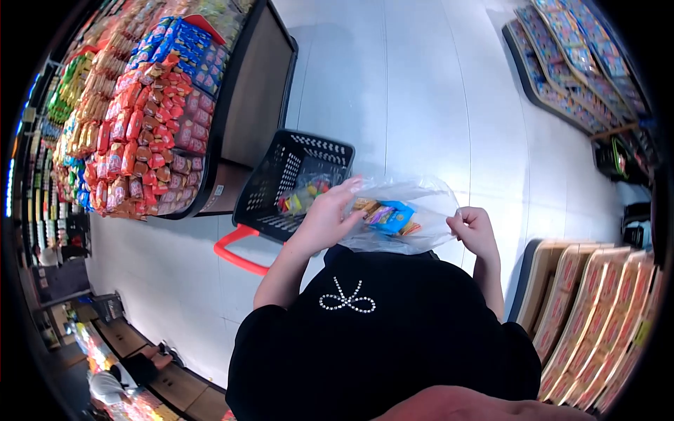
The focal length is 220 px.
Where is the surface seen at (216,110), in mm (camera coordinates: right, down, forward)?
(-501, -436, 707)

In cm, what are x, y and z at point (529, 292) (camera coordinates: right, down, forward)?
(150.4, 59.6, 110.6)

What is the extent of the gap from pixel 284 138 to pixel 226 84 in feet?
1.260

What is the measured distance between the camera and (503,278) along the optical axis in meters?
1.284

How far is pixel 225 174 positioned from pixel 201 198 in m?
0.178

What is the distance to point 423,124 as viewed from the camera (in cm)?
129.3

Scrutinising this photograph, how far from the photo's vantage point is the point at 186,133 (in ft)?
1.937

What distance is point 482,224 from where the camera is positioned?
27.7cm

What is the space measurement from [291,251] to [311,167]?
1097 mm

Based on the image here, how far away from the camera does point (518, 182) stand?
122.4cm

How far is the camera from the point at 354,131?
1.356 m

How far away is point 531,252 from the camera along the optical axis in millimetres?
1184

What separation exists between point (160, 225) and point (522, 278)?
3282 mm

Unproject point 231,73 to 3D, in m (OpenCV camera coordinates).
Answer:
(-0.476, -0.634, 0.714)

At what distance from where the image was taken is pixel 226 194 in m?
0.914

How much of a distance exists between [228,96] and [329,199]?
81.5 centimetres

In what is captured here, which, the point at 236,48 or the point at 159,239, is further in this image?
the point at 159,239

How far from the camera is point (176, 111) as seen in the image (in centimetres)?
50.5

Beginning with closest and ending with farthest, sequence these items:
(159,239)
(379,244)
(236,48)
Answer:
(379,244) → (236,48) → (159,239)

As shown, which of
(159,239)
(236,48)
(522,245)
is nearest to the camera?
(236,48)

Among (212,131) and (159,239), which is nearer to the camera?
(212,131)

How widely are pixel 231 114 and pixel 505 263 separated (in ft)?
6.703

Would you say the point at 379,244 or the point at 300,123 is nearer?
the point at 379,244
